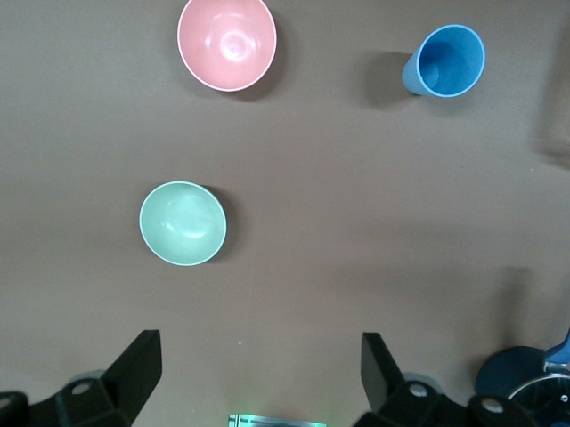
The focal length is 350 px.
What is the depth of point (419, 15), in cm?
49.6
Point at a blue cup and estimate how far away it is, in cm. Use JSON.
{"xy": [443, 68], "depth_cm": 49.3}
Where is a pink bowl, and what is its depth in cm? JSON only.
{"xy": [226, 36], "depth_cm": 49.7}
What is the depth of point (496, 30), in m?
0.50
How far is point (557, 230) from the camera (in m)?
0.56
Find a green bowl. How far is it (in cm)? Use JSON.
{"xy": [183, 218], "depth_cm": 57.5}
